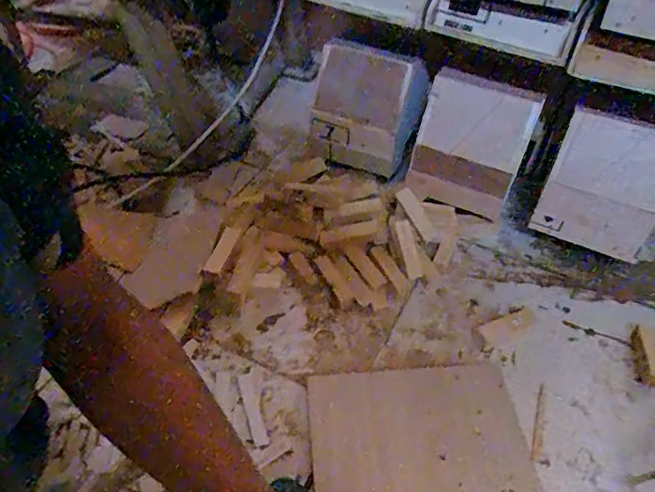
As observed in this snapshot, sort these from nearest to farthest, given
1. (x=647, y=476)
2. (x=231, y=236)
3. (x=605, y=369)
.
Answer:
(x=647, y=476) → (x=605, y=369) → (x=231, y=236)

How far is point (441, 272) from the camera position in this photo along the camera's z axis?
2.181 ft

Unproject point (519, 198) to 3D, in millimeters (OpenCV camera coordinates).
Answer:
(255, -63, 664)

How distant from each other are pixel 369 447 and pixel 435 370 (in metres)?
0.120

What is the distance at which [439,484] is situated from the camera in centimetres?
46.1

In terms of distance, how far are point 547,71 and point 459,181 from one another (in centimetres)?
18.8

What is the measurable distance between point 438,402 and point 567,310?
0.225 metres

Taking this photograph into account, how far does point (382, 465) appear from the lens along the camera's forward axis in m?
0.482

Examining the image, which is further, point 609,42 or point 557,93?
point 557,93

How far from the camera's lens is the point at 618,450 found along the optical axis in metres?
0.490

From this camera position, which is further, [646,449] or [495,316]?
[495,316]

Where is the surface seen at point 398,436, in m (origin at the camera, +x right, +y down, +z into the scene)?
(0.072, 0.192, 0.504)

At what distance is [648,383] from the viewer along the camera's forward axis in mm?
544

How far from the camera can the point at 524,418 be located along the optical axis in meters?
0.521

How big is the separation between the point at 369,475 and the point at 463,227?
0.370 meters

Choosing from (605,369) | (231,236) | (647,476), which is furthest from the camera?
(231,236)

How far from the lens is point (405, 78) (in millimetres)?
669

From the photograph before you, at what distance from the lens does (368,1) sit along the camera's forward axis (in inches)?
24.00

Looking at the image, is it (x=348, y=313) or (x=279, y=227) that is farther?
(x=279, y=227)

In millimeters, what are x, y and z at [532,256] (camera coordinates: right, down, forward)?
(281, 15, 683)

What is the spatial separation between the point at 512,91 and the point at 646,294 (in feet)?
1.005

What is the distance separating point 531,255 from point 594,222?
9.2 cm

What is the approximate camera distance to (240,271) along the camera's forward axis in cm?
64.5
